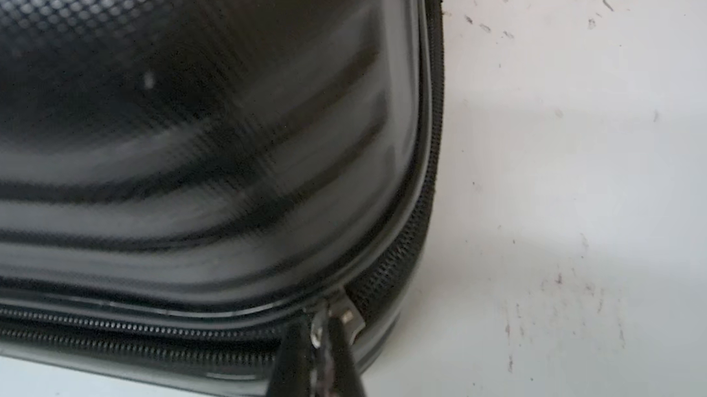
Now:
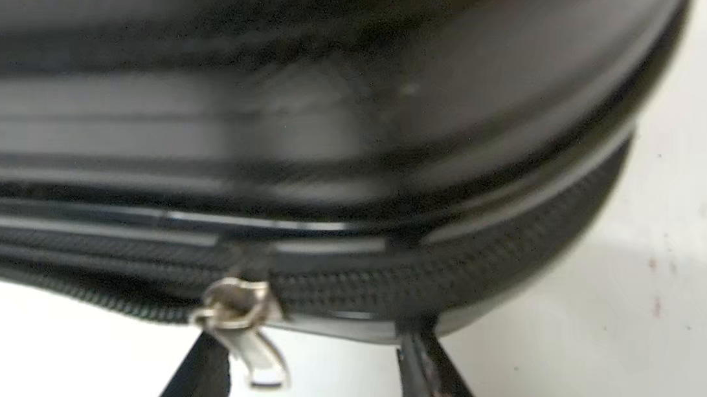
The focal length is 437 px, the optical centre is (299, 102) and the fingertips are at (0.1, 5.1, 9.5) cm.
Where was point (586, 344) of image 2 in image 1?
out of view
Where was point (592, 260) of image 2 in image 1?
[467, 329]
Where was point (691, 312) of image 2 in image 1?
[533, 366]
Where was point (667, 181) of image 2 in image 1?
[519, 262]
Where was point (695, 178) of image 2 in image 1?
[537, 259]
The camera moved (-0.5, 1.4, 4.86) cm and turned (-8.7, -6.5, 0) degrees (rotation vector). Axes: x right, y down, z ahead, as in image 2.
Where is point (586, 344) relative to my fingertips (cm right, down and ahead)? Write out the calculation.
Match in image 1: out of view, so can't triangulate
Depth by eye: about 14.8 cm
Right of the camera: about 9.7 cm
Down from the camera: about 7.7 cm
From the fingertips = (right, down, depth) - fingertips = (9.7, 7.7, 14.8) - (0.1, 5.1, 9.5) = (9.6, 2.6, 5.3) cm
Between the fingers? no
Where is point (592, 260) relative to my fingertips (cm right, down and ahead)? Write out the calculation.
Match in image 1: (467, 329)
Lens distortion: small
Without the rotation = (467, 329) rotated by (8.7, 6.5, 0) degrees = (513, 259)
Disparity in x = 513 - 592 = -79 px
Pixels from centre = 513 - 299 = 214 px
Depth = (focal length * move right - pixels from centre * move ahead) / disparity = (437 * (-0.5) - 214 * 4.86) / (-79) = (-218.5 - 1040.04) / (-79) = -1258.54 / (-79) = 15.9 cm
Right of the camera: about 10.7 cm
Down from the camera: about 5.4 cm
From the fingertips = (right, down, depth) - fingertips = (10.7, 5.4, 15.9) - (0.1, 5.1, 9.5) = (10.6, 0.3, 6.4) cm
Between the fingers? no
